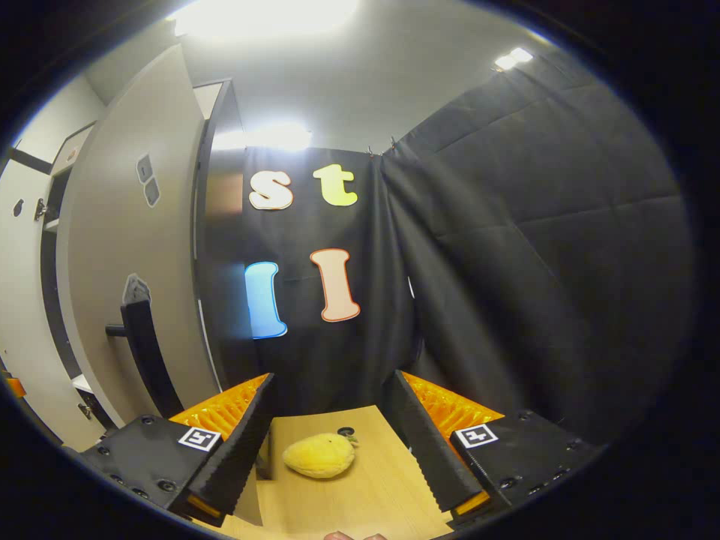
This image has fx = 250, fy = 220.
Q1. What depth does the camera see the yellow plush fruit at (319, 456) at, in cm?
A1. approx. 41.4 centimeters

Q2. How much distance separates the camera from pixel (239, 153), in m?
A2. approx. 0.510 meters

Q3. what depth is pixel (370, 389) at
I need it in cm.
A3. approx. 91.1 centimeters

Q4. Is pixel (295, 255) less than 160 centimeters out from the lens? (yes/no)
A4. yes

